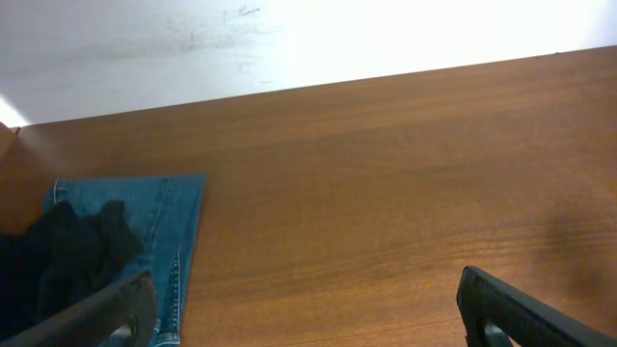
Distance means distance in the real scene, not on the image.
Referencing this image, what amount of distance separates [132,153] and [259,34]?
0.321 meters

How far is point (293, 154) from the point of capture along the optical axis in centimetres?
55.1

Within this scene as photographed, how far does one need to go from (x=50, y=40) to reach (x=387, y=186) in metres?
0.611

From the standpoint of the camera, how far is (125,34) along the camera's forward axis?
1.740 feet

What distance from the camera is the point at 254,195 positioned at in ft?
1.652

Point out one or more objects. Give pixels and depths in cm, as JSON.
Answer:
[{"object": "jeans", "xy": [170, 231], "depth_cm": 43.7}]

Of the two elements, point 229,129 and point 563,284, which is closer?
point 563,284

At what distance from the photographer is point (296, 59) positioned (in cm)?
61.2

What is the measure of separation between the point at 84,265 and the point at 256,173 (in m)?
0.265

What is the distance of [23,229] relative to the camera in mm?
488

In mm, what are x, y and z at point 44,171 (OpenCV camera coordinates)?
(-481, -6, 563)

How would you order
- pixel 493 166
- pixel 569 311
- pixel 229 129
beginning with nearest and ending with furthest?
1. pixel 569 311
2. pixel 493 166
3. pixel 229 129

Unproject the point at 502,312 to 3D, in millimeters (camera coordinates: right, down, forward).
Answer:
(46, 33, 74)

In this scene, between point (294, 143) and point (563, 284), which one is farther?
point (294, 143)

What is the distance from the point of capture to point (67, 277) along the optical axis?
367 mm

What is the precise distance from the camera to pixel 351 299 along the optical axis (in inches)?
15.60

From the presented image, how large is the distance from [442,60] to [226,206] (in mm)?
531

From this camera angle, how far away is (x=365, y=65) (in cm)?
64.4
